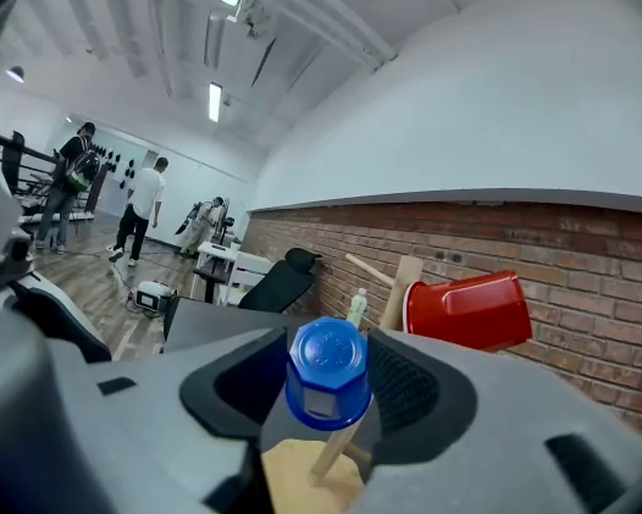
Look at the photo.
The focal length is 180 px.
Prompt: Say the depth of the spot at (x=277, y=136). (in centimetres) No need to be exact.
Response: ~353 centimetres

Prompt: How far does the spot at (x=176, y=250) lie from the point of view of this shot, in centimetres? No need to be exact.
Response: ~372 centimetres

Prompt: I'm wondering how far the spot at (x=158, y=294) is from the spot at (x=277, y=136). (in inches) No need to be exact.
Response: ~148 inches

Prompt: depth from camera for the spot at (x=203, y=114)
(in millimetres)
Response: ~3218 millimetres

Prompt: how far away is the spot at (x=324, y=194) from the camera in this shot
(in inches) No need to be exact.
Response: ~52 inches

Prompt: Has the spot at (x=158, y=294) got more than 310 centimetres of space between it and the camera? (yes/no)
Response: no

